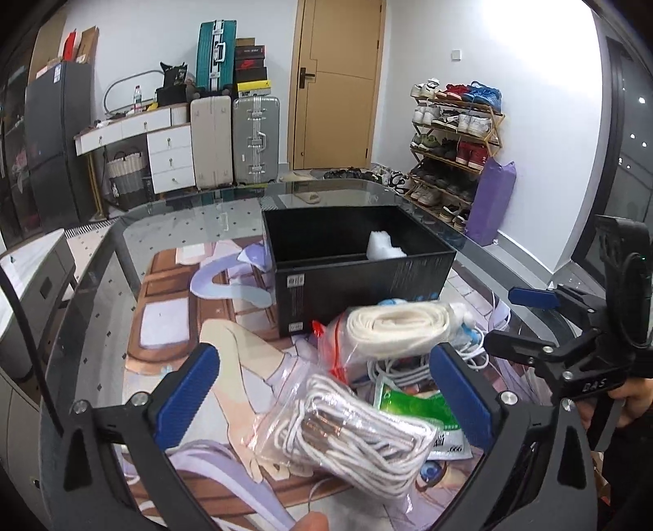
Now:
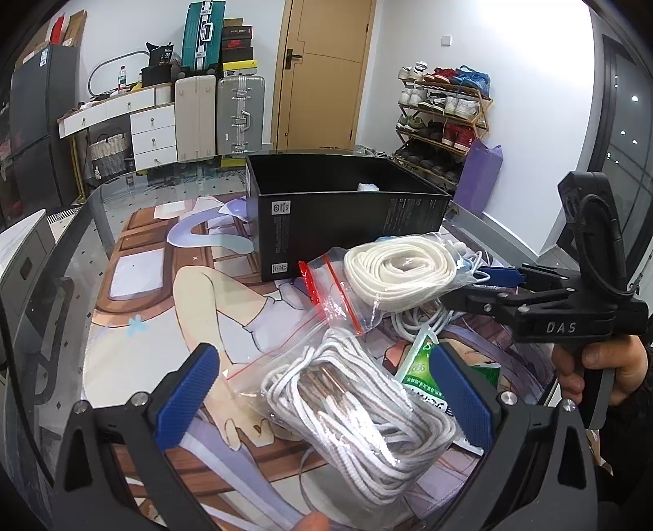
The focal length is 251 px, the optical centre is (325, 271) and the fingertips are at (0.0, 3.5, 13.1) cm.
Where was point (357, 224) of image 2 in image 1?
[367, 285]
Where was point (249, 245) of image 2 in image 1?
[267, 298]
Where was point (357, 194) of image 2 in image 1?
[365, 264]
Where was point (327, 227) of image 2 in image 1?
[339, 290]
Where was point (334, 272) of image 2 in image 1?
[343, 335]
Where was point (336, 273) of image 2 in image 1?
[345, 336]
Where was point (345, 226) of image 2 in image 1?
[356, 288]
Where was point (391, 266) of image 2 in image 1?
[392, 328]
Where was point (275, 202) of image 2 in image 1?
[290, 276]
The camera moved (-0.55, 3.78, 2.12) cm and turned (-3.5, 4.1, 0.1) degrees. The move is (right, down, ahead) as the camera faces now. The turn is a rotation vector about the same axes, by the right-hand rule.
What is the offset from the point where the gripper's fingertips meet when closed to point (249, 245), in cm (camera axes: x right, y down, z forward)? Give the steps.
Same point in image 1: (267, 298)
Lens distortion: small
With the camera's turn undone = (267, 298) rotated by (3.5, -4.1, -0.1) degrees = (248, 283)
Parallax in y = 283 − 245 = 38 px
Pixels from centre = 283 − 271 = 12 px
Depth = (focal length × move down − pixels from centre × move ahead) / parallax = (251 × 3.78 − 12 × 2.12) / 38 = (948.78 − 25.44) / 38 = 923.34 / 38 = 24.3 cm
Right of the camera ≈ -7.7 cm
Down from the camera ≈ -2.7 cm
Offset = (right, down, depth) − fingertips = (-7.7, -2.7, 24.3) − (0.0, 3.5, 13.1) = (-7.7, -6.2, 11.2) cm
Between the fingers? no
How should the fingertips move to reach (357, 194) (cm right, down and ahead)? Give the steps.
Same point in image 1: (365, 264)
Lens distortion: small
With the camera's turn undone = (365, 264) rotated by (3.5, -4.1, -0.1) degrees = (347, 249)
Parallax in y = 249 − 194 = 55 px
Pixels from centre = 249 − 271 = -22 px
Depth = (focal length × move down − pixels from centre × move ahead) / parallax = (251 × 3.78 − (-22) × 2.12) / 55 = (948.78 − (-46.64)) / 55 = 995.42 / 55 = 18.1 cm
Right of the camera ≈ 2.4 cm
Down from the camera ≈ -5.8 cm
Offset = (right, down, depth) − fingertips = (2.4, -5.8, 18.1) − (0.0, 3.5, 13.1) = (2.4, -9.3, 5.0) cm
Between the fingers? no
